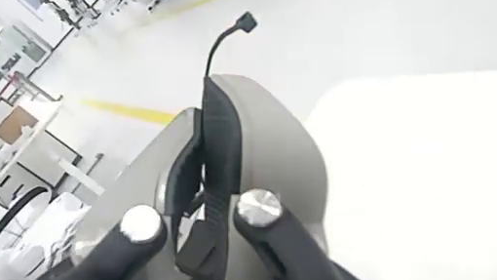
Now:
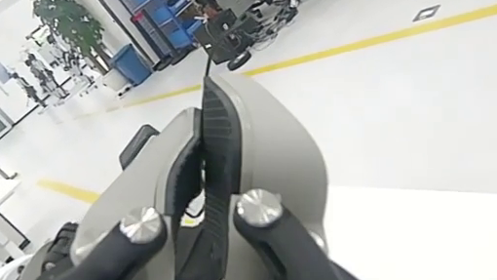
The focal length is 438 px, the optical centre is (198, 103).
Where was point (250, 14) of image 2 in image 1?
out of view
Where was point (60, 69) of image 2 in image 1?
out of view
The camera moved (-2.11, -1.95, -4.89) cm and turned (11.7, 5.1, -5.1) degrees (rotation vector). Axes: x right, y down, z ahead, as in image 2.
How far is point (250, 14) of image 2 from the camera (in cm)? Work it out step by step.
Match in image 1: out of view, so can't triangulate
Depth ≈ 412.1 cm
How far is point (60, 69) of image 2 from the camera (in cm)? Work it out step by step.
Match in image 1: out of view, so can't triangulate
Depth ≈ 629.5 cm
